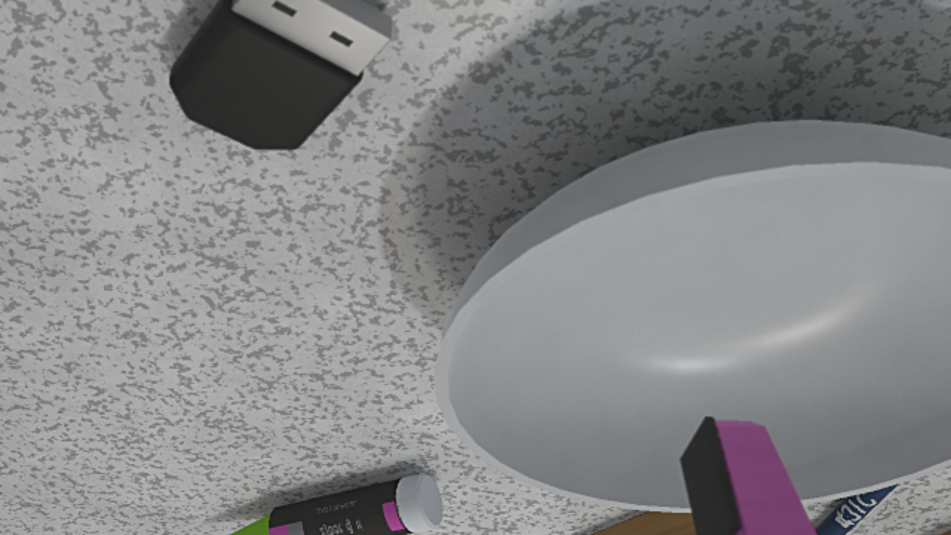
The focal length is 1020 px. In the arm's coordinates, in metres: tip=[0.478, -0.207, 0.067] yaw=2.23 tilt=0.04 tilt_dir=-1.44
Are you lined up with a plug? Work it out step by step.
Plug: at (276, 55)
Spot straight below the gripper: (355, 33)
Offset right in the picture ≈ -0.014 m
Offset up in the picture ≈ -0.004 m
Picture right, in the arm's axes = (cos(yaw), sin(yaw)) = (cos(2.23), sin(2.23)) = (-0.612, 0.790)
Picture up, in the arm's axes = (-sin(yaw), cos(yaw)) = (-0.790, -0.612)
Move = offset right * picture right + offset up * picture up = -0.014 * (-0.612, 0.790) + (-0.004) * (-0.790, -0.612) = (0.012, -0.009) m
New position = tip + move = (0.478, -0.207) + (0.012, -0.009) = (0.490, -0.216) m
Length of the move = sqrt(0.012^2 + (-0.009)^2) = 0.015 m
Lined up (within 0.02 m)? 0.015 < 0.02, so yes
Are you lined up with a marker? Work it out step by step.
Marker: at (341, 519)
Spot straight below the gripper: (355, 33)
Offset right in the picture ≈ -0.001 m
Offset up in the picture ≈ -0.204 m
Picture right, in the arm's axes = (cos(yaw), sin(yaw)) = (cos(2.23), sin(2.23)) = (-0.612, 0.790)
Picture up, in the arm's axes = (-sin(yaw), cos(yaw)) = (-0.790, -0.612)
Move = offset right * picture right + offset up * picture up = -0.001 * (-0.612, 0.790) + (-0.204) * (-0.790, -0.612) = (0.162, 0.124) m
New position = tip + move = (0.478, -0.207) + (0.162, 0.124) = (0.640, -0.083) m
Length of the move = sqrt(0.162^2 + 0.124^2) = 0.204 m
Lined up (within 0.02 m)? 0.204 >= 0.02, so no
